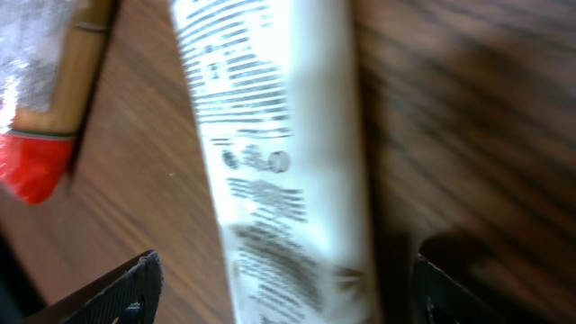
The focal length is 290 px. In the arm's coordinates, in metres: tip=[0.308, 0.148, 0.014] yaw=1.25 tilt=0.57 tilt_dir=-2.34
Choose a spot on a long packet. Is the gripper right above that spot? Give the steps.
Long packet: at (266, 50)
Where the gripper would land: (318, 236)
Gap right in the image ≈ -0.005 m
Gap up in the image ≈ 0.067 m
Image right, in the arm's axes = (cos(yaw), sin(yaw)) = (cos(1.25), sin(1.25)) = (0.315, 0.949)
Image up, in the arm's axes = (-sin(yaw), cos(yaw)) = (-0.949, 0.315)
Move = gap right * image right + gap up * image up = -0.005 * (0.315, 0.949) + 0.067 * (-0.949, 0.315) = (-0.065, 0.016) m
Goal = tip + move = (0.308, 0.148) + (-0.065, 0.016) = (0.243, 0.164) m
Length of the move = sqrt((-0.065)^2 + 0.016^2) = 0.067 m
Lined up (within 0.02 m)? 0.067 >= 0.02, so no
